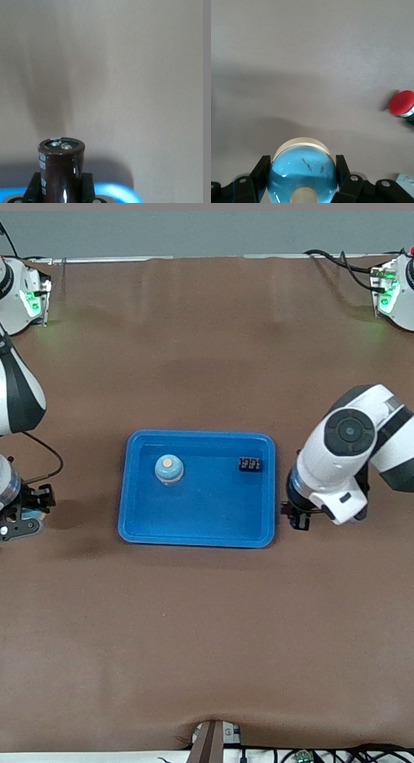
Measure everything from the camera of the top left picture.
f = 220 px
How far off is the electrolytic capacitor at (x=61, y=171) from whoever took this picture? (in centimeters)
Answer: 13 cm
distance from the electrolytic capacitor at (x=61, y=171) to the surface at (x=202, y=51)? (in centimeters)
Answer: 18 cm
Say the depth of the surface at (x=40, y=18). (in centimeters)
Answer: 20 cm
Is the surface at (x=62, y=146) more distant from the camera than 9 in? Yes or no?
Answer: No
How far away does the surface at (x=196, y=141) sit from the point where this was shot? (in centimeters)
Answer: 24 cm
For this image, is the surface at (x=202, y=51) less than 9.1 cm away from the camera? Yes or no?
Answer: No
